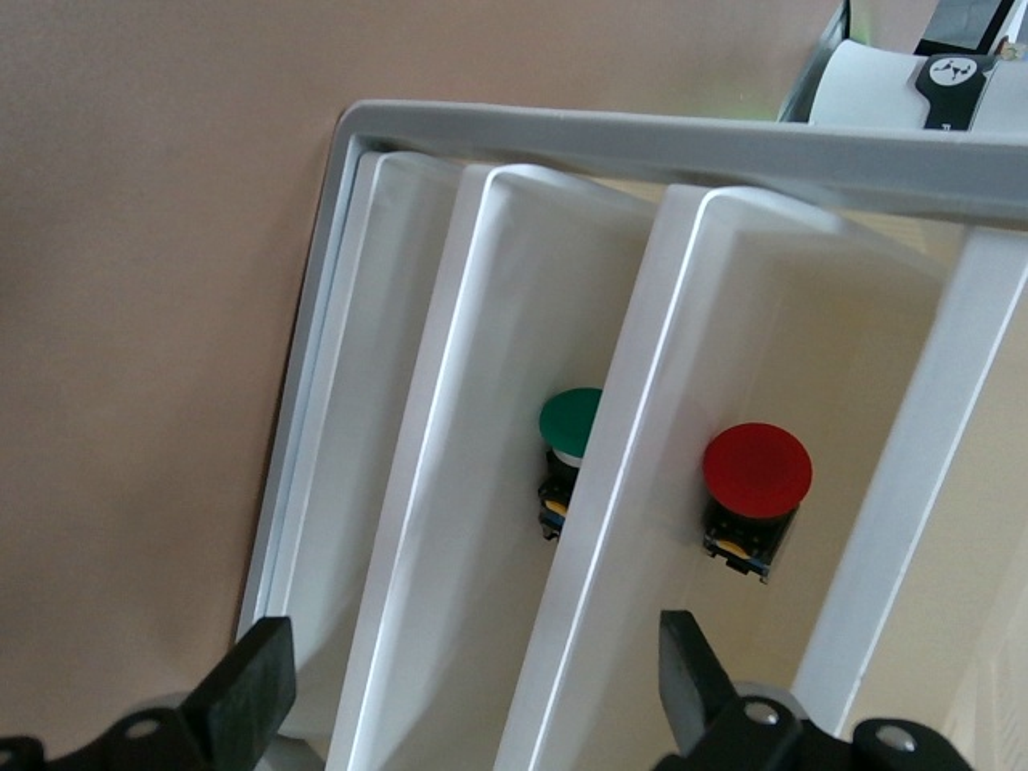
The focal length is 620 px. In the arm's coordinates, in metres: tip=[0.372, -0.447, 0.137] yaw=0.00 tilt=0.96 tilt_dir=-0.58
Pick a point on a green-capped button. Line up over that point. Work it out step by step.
Green-capped button: pixel (569, 413)
Spot straight below the gripper: (213, 434)
Error right in the picture ≈ 0.095 m
Error up in the picture ≈ 0.003 m
Picture right, in the arm's axes = (cos(yaw), sin(yaw)) = (cos(0.00), sin(0.00)) = (1.000, 0.000)
Picture up, in the arm's axes = (-sin(yaw), cos(yaw)) = (0.000, 1.000)
Move = error right × picture right + error up × picture up = 0.095 × (1.000, 0.000) + 0.003 × (0.000, 1.000) = (0.095, 0.003) m
Target = tip + move = (0.372, -0.447) + (0.095, 0.003) = (0.467, -0.444) m
Length of the move = √(0.095² + 0.003²) = 0.095 m
Lined up already (within 0.02 m)? 0.095 ≥ 0.02, so no
